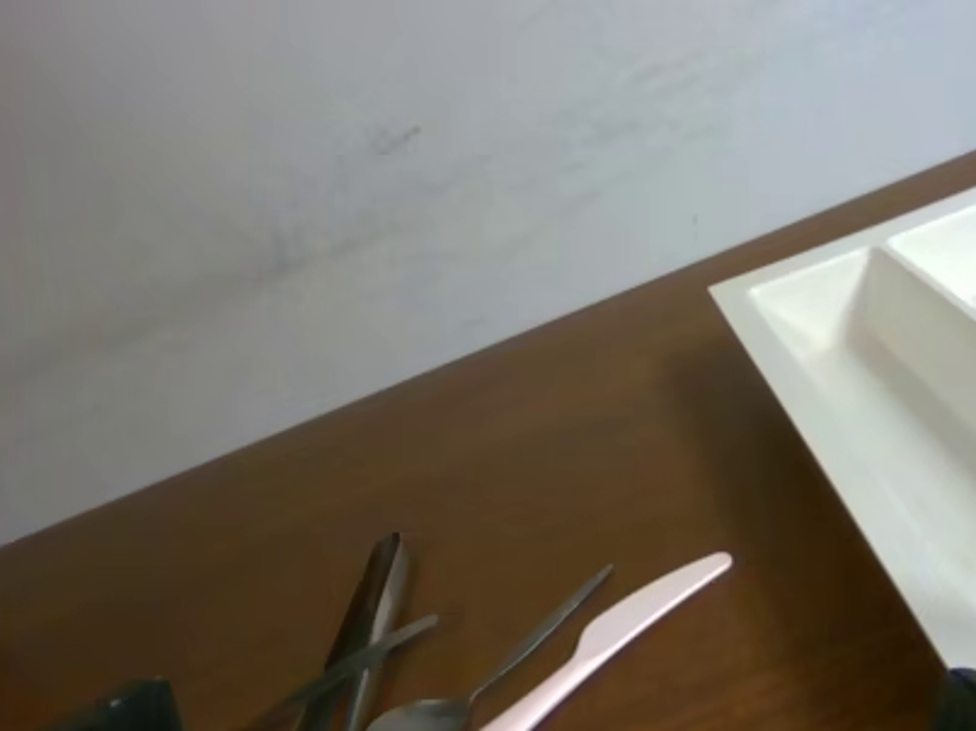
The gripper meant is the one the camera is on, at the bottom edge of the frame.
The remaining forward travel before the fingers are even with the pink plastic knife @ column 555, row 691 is 168 millimeters.
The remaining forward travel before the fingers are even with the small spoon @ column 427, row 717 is 176 millimeters.
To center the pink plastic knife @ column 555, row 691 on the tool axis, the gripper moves 1 millimeter left and 157 millimeters down.
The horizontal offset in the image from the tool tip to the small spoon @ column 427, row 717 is 56 millimeters left.
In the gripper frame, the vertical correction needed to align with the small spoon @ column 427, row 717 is 180 millimeters down.
